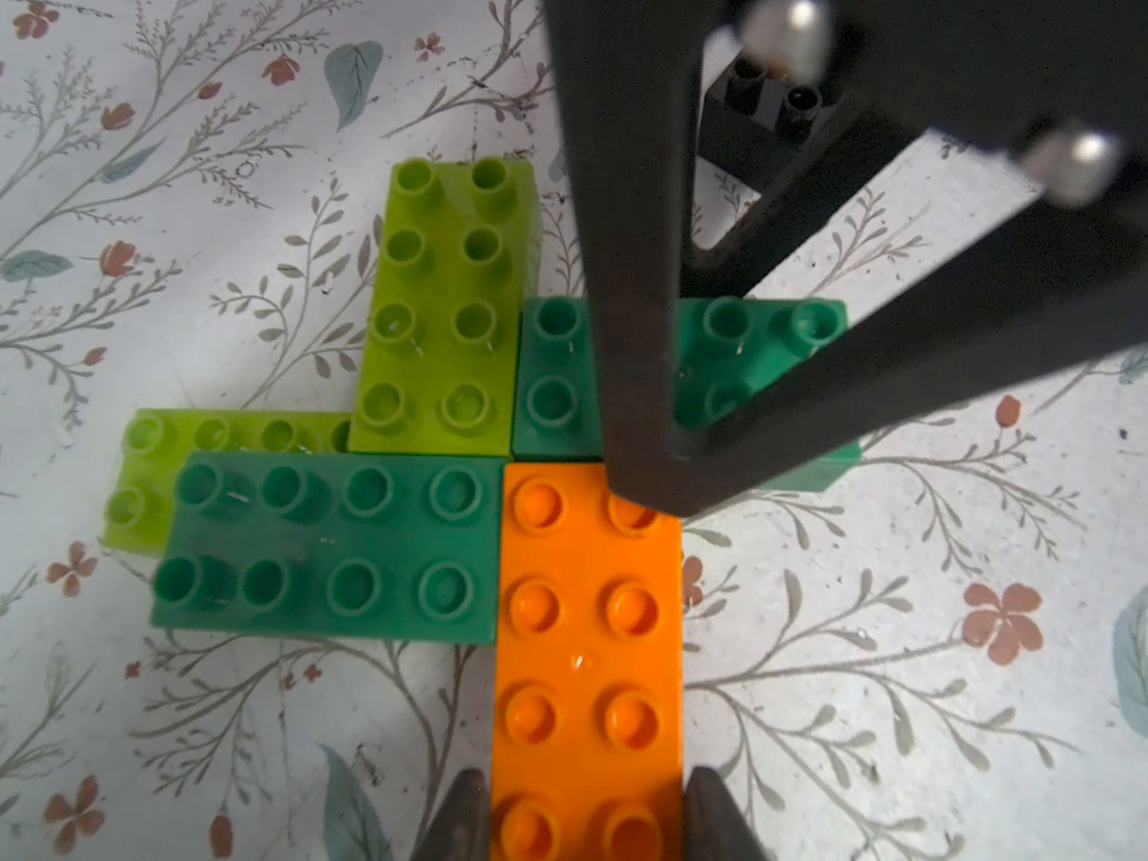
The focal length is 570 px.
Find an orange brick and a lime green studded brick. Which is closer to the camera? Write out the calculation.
Orange brick: at (587, 689), depth ≈ 8.6 cm
Lime green studded brick: at (457, 279), depth ≈ 10.9 cm
Comparison: 8.6 < 10.9
Closer: orange brick
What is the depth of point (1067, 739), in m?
0.12
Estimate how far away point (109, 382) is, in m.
0.16
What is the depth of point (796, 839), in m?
0.12
